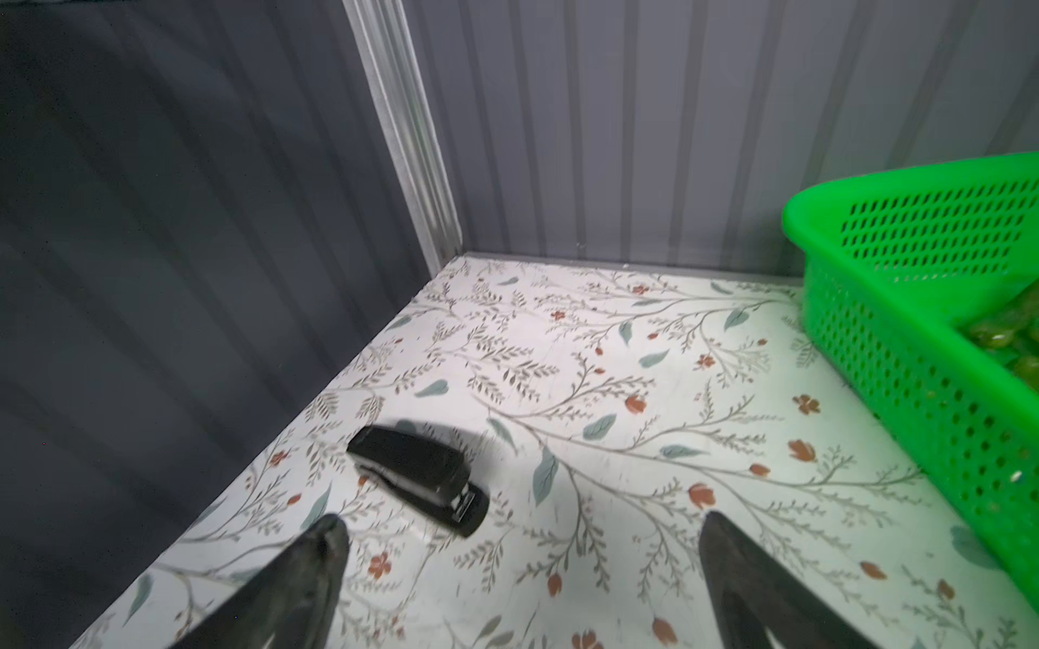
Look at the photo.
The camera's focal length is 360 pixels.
The length of the black stapler is about 10.5 cm.
